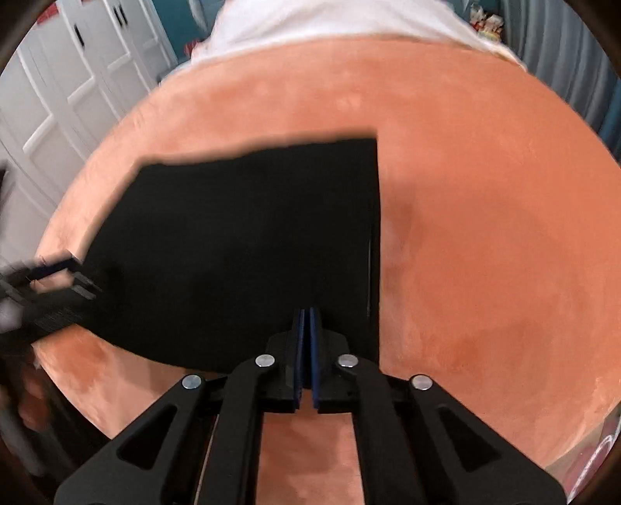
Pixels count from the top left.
(1) How far away from the viewer does point x=253, y=53 sit?
A: 60.3 cm
B: 41.9 cm
Solution: A
(2) What's the camera's distance to point x=275, y=310?
A: 5.4 cm
B: 8.8 cm
C: 23.1 cm
D: 14.2 cm
Solution: D
(3) For this image, determine the depth of point x=460, y=279.
A: 50.2 cm
B: 14.5 cm
C: 7.8 cm
D: 27.0 cm
Solution: B
(4) Pick the farther one: point x=222, y=317 or point x=274, y=228.
A: point x=274, y=228
B: point x=222, y=317
Solution: A
(5) Checking: how far is point x=145, y=268 from my camera right now?
A: 17.3 cm
B: 30.1 cm
Solution: A
(6) What's the straight distance from point x=275, y=310 over to point x=222, y=317?
A: 2.6 cm
B: 7.8 cm
C: 3.8 cm
D: 5.4 cm
Solution: C
